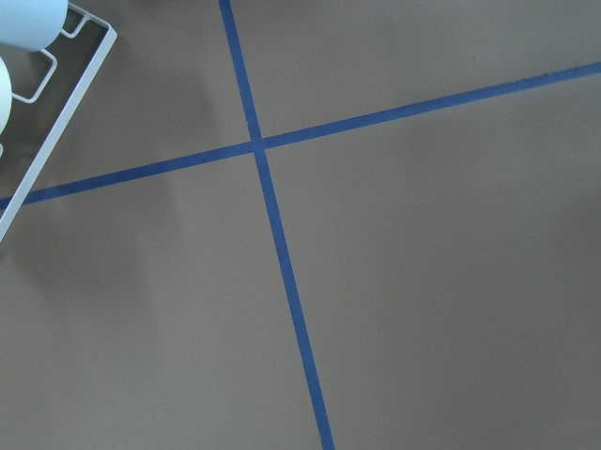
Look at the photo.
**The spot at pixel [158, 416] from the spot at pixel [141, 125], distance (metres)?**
~0.252 m

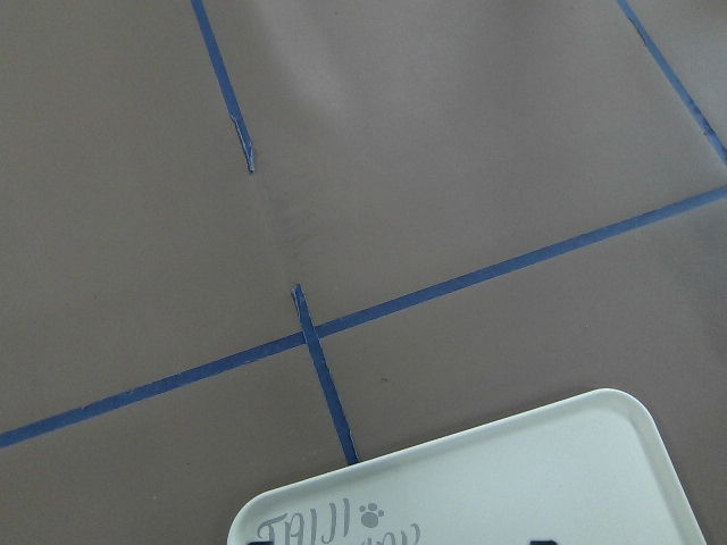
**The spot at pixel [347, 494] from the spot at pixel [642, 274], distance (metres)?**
~0.292 m

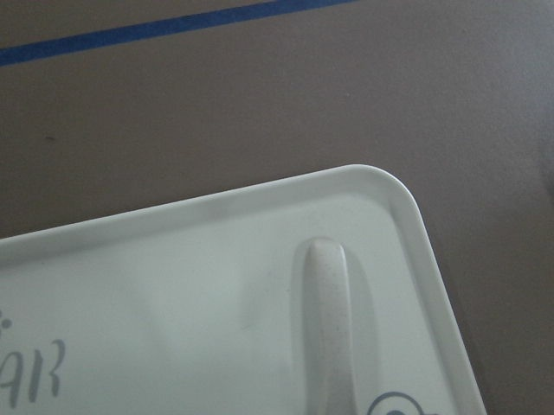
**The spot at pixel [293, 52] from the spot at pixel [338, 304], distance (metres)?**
~0.149 m

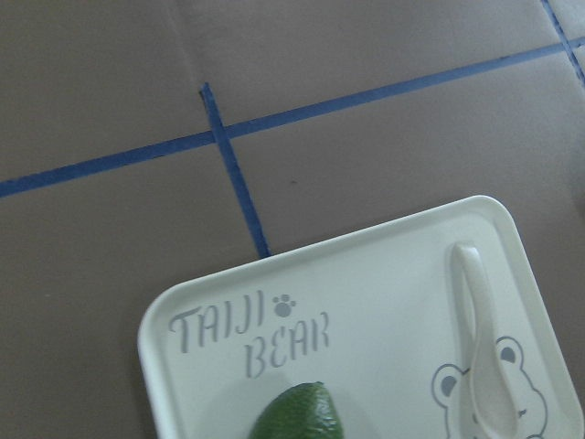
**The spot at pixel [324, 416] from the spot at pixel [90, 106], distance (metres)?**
~0.254 m

